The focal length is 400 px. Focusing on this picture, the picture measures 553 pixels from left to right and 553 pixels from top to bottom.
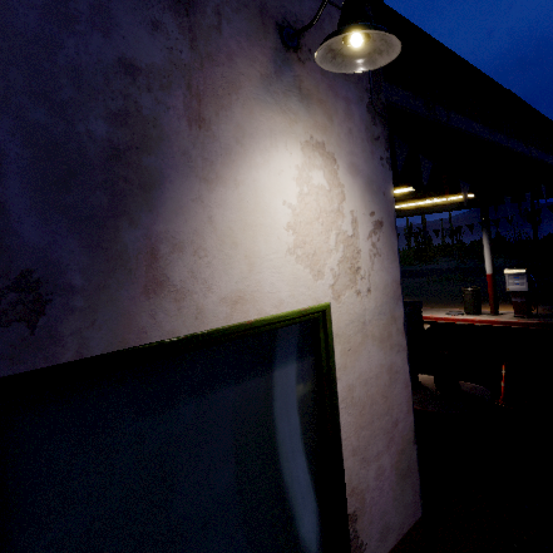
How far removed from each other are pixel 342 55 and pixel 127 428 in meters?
2.12

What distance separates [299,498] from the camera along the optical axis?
2450mm

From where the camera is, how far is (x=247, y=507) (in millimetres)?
2216

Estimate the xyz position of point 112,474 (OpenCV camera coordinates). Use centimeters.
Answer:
(-64, 77, 179)

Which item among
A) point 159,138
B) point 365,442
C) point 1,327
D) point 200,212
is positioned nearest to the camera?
point 1,327

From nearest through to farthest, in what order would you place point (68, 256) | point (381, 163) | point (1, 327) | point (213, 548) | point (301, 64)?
point (1, 327) → point (68, 256) → point (213, 548) → point (301, 64) → point (381, 163)

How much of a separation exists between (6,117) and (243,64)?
1.17 meters

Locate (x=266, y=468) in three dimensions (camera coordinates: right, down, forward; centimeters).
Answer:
(-4, 100, 229)

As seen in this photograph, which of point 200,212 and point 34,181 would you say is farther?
point 200,212

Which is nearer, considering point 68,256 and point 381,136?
point 68,256

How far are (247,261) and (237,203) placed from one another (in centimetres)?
31

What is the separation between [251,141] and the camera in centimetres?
215

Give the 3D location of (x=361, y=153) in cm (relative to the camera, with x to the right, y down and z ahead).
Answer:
(63, -91, 280)

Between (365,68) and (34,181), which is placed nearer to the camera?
(34,181)

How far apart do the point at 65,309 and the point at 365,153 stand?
214 cm

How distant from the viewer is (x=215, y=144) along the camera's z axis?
2005mm

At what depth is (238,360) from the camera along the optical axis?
2.18 m

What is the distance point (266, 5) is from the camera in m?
2.22

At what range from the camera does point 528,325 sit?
1157cm

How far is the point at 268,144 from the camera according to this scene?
87.9 inches

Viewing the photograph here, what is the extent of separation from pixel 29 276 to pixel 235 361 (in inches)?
39.8

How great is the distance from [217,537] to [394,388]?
4.96 feet

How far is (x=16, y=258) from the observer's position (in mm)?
1506
